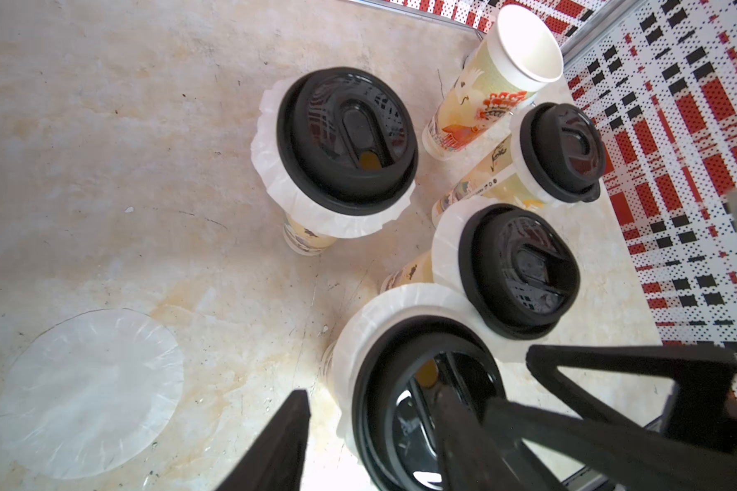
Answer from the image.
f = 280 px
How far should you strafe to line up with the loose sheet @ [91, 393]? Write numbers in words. Twenty-three centimetres left
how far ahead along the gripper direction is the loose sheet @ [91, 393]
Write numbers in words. Nine centimetres
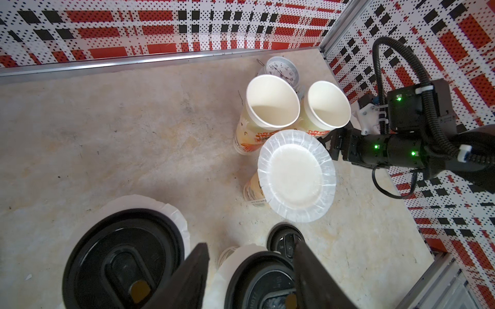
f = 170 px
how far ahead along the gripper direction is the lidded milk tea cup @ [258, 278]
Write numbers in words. Four centimetres
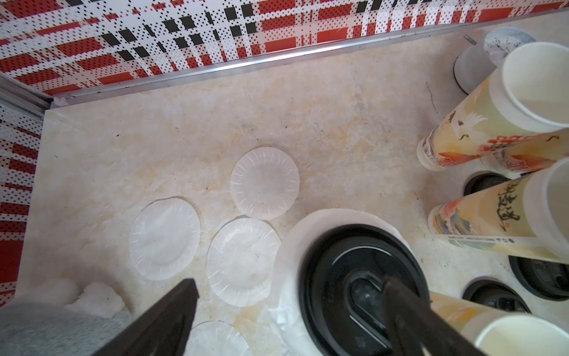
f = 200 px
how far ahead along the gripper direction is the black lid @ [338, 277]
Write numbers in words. Three centimetres
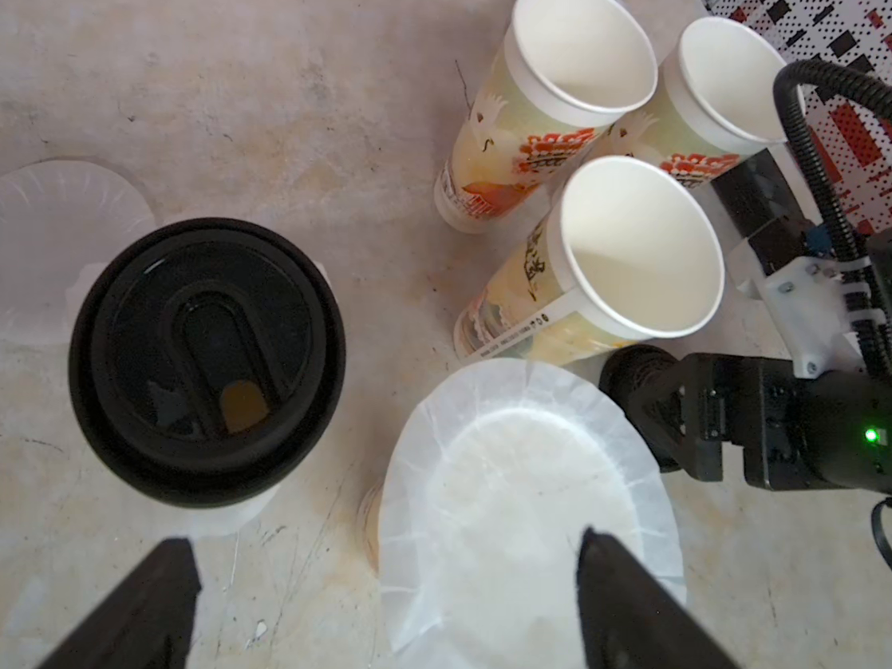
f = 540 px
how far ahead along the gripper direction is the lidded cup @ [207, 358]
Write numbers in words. Eight centimetres
